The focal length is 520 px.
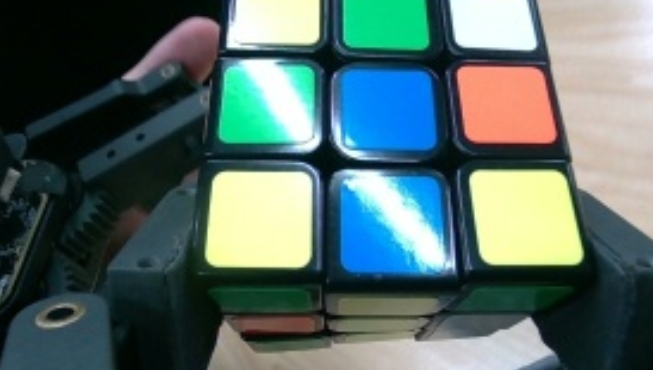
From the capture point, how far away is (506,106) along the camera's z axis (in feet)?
0.27

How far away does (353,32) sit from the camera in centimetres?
8.6

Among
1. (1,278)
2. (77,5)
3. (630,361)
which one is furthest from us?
(77,5)

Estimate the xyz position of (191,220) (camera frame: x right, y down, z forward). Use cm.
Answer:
(-2.0, 0.5, 7.8)

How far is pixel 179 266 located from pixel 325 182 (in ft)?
0.08

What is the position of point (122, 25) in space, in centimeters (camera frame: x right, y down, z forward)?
(-41.0, -32.2, 104.1)

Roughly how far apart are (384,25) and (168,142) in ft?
0.31

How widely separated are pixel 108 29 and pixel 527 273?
1.11 meters

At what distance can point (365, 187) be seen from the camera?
0.08 metres

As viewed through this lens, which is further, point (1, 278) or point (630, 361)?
point (1, 278)

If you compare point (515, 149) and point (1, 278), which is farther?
point (1, 278)

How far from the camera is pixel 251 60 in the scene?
0.08 m

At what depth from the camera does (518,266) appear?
0.07 metres

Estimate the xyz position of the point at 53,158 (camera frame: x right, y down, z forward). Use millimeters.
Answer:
(-87, -8, 165)

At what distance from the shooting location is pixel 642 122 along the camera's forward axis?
11.78 inches

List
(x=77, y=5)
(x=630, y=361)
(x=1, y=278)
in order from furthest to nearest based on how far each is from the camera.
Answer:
1. (x=77, y=5)
2. (x=1, y=278)
3. (x=630, y=361)

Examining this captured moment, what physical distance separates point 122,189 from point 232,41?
92 mm

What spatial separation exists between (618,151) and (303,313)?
26.9 cm

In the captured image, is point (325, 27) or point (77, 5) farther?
point (77, 5)

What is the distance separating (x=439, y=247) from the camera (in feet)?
0.24

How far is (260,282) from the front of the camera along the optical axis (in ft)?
0.23

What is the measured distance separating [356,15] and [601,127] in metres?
0.28

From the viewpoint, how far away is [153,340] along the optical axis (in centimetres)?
6.7
